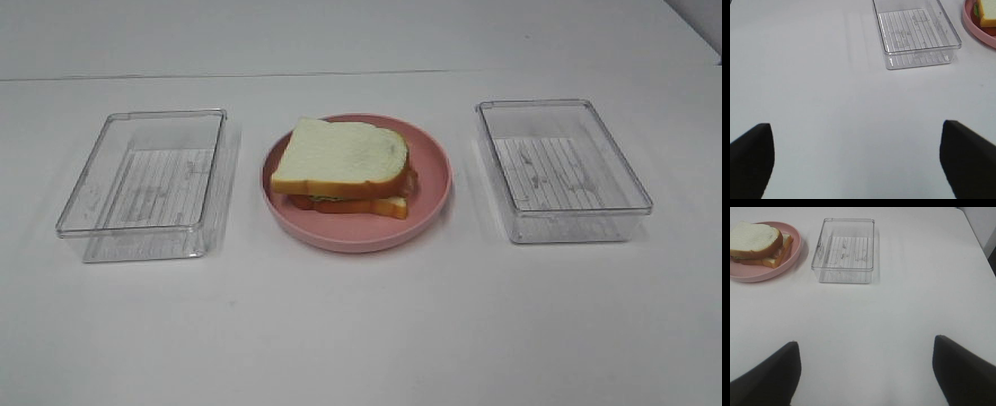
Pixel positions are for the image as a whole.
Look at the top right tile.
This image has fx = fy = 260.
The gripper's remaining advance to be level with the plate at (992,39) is 0.36 m.
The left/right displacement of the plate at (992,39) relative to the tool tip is 0.26 m to the right.
